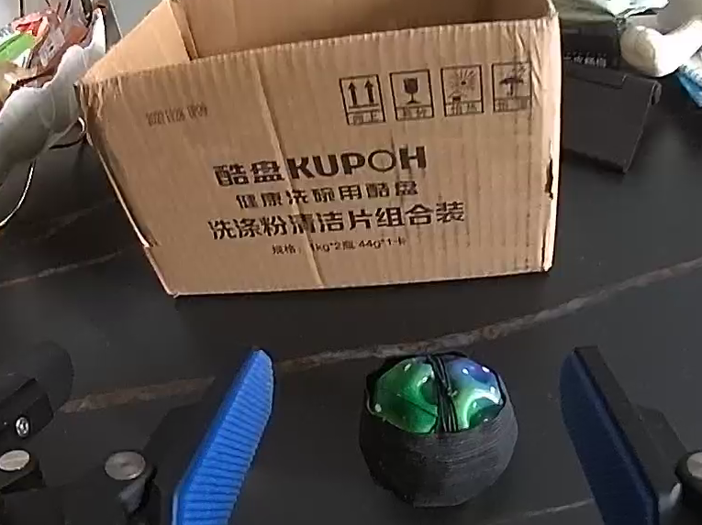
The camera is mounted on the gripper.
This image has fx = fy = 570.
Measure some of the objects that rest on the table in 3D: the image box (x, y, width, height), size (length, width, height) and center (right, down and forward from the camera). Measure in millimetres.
1. black and green ball: [360, 355, 158, 152], [55, 47, 58], [34, 75, 214] mm

